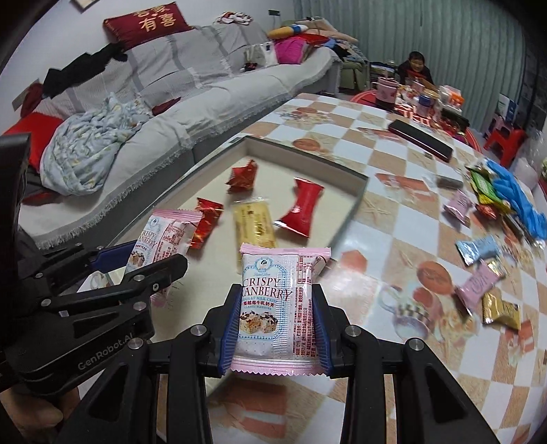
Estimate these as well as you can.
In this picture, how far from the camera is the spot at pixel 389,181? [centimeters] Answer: 29.0cm
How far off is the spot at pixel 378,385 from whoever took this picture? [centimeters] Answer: 4.4cm
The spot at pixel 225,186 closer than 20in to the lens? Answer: Yes
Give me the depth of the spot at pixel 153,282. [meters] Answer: 0.112m
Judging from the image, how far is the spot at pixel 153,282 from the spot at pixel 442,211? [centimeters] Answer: 35.2cm
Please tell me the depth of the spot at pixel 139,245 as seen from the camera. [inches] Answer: 5.8in
